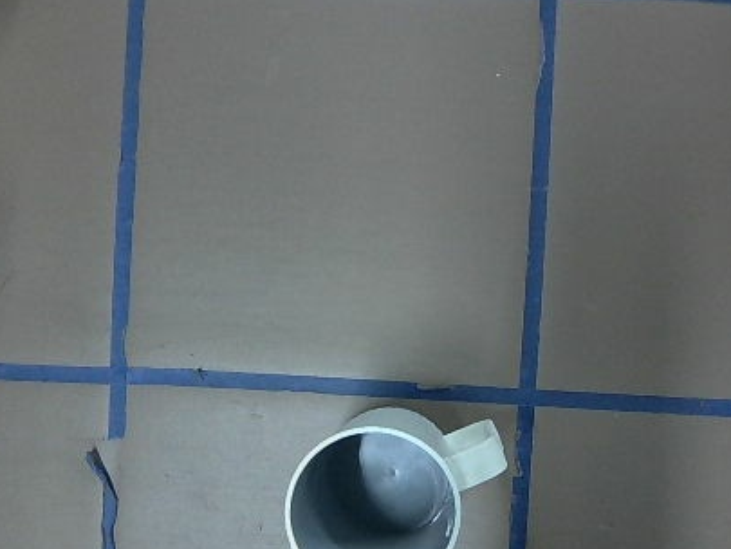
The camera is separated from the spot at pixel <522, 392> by 480 mm.
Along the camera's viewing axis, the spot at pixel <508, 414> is 480 mm out.
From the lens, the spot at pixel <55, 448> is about 510 mm away.
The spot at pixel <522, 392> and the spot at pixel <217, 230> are 203 mm apart.
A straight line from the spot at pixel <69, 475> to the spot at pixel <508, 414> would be 262 mm long.
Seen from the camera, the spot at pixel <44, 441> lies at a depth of 511 mm.
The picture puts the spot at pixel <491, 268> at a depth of 484 mm.
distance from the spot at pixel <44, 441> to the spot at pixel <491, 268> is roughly 284 mm
